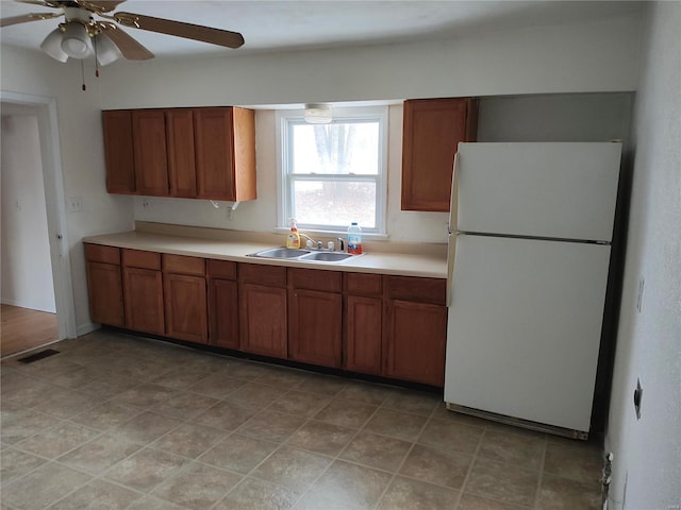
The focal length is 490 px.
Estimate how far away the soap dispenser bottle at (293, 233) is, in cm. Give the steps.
Edge pixels: (293, 218), (293, 249)
True span ≈ 24.9 cm
Span in pixels = 249 - 218 = 31 px
Distance from the camera = focal length * true span / span in pixels = 490 * 24.9 / 31 = 393.6 cm
